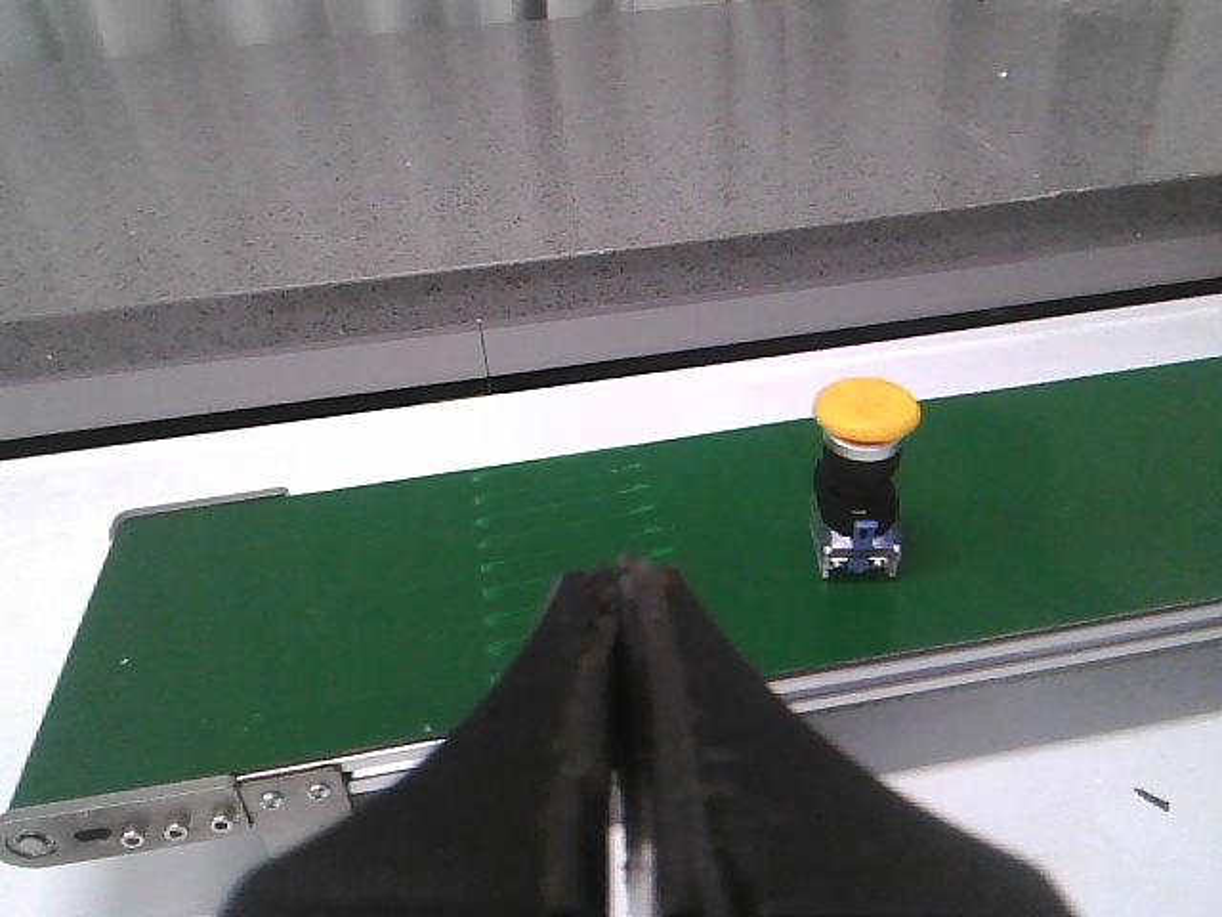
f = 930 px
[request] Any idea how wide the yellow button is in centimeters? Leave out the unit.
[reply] 3.6
